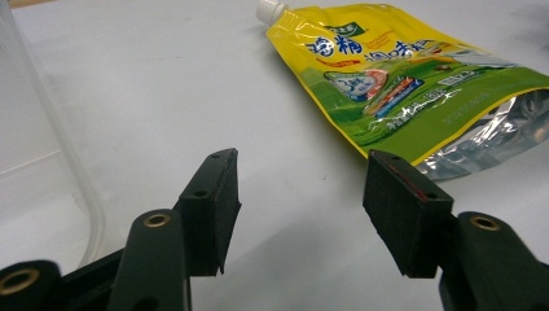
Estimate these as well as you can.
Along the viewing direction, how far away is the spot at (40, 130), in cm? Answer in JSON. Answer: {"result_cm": 16.4}
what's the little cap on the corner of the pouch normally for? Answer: it closes the spout so the contents don't spill out.
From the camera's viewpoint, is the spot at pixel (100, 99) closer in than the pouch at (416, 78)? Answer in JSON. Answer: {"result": false}
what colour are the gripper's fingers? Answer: black
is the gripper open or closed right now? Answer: it's open, with a clear gap between the two fingers.
